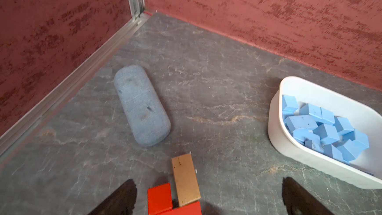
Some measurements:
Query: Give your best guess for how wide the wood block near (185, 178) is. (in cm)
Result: About 3.0cm
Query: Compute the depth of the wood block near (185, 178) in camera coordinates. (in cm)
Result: About 20.8cm
